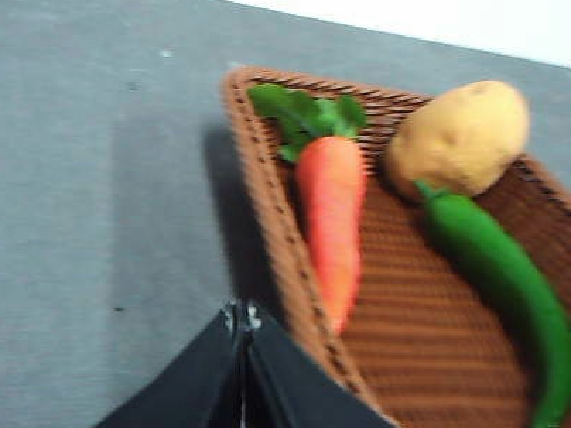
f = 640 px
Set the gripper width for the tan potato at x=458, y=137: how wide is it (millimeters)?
88 mm.
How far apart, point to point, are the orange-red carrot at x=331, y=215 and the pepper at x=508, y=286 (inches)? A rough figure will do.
4 in.
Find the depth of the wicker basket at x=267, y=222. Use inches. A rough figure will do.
11 in.
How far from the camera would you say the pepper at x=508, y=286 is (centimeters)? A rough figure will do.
33 cm.
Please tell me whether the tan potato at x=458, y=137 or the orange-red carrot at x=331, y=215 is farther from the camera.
The tan potato.
